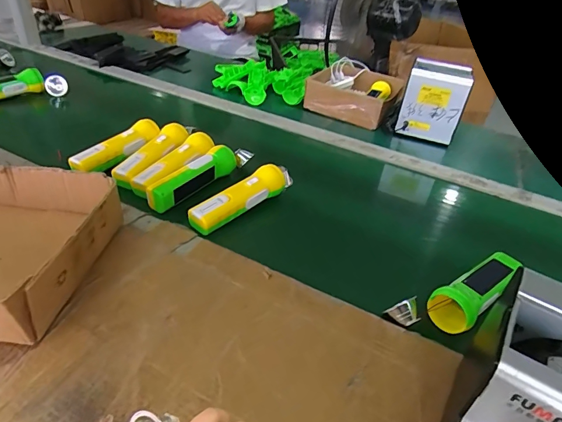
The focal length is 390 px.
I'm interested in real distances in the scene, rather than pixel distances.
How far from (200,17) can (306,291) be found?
1.494 metres

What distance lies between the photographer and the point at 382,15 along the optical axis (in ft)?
3.821

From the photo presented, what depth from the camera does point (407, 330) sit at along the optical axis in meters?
0.448

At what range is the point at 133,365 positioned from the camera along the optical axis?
1.259 feet

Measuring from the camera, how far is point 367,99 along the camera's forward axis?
92.2cm

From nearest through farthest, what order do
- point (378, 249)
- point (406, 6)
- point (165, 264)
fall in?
point (165, 264)
point (378, 249)
point (406, 6)

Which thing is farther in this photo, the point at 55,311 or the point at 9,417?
the point at 55,311

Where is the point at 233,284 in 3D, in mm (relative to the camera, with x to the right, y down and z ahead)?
(-58, 90, 478)

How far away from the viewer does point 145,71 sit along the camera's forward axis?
108.1 cm

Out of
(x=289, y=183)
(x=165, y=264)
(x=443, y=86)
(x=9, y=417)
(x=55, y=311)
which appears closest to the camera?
(x=9, y=417)

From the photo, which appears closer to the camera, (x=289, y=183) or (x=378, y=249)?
(x=378, y=249)

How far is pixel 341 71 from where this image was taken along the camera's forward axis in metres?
0.998

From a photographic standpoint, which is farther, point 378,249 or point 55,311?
point 378,249

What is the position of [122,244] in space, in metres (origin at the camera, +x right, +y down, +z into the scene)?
(-0.210, 0.044, 0.520)

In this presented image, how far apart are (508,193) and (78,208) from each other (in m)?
0.726

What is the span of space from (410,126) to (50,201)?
2.302 feet

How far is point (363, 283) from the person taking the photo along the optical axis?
2.045 feet

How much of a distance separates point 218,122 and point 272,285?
1.059m

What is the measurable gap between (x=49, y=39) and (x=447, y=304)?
4.576ft

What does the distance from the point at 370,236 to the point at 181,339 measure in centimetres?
33.3

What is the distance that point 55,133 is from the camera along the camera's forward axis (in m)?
0.964

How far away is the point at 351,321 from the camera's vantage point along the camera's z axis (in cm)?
44.5

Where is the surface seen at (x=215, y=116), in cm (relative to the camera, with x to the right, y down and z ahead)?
(-23.6, -34.4, 142.2)
